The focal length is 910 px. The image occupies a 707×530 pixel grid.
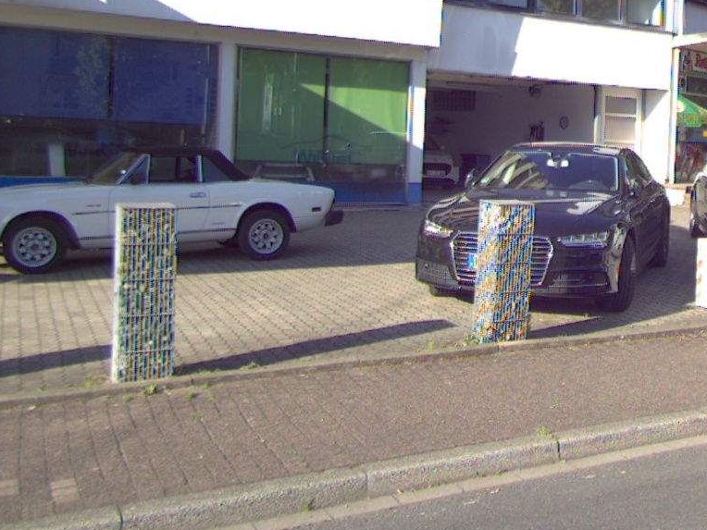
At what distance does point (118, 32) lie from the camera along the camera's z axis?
16450 millimetres

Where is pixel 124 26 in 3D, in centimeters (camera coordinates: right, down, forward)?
(-377, -392, 1643)

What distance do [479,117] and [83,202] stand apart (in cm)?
1683

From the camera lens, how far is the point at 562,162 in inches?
434

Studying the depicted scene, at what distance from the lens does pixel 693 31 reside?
63.3 feet

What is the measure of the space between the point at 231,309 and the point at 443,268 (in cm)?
171

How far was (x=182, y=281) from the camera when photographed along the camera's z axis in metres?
9.34

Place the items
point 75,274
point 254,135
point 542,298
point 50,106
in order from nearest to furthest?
point 542,298 < point 75,274 < point 50,106 < point 254,135

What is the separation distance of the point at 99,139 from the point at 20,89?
1.40m

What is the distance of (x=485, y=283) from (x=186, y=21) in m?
11.7

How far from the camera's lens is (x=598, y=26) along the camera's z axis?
1938 centimetres

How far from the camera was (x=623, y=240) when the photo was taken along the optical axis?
7.81m

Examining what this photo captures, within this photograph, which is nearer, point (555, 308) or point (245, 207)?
point (555, 308)

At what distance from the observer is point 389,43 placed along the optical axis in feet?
58.7

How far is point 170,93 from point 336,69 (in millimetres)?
2994

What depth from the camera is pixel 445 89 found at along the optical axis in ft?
88.2

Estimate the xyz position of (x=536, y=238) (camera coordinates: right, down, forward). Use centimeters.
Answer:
(151, -20, 753)

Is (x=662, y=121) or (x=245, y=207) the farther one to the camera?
(x=662, y=121)

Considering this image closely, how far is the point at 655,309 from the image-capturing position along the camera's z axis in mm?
7627

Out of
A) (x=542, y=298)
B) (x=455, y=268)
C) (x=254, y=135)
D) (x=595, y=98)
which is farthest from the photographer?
(x=595, y=98)

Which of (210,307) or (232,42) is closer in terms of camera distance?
(210,307)

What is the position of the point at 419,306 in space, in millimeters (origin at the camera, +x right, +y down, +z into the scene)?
(568, 341, 7874)

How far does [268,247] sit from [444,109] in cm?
1679
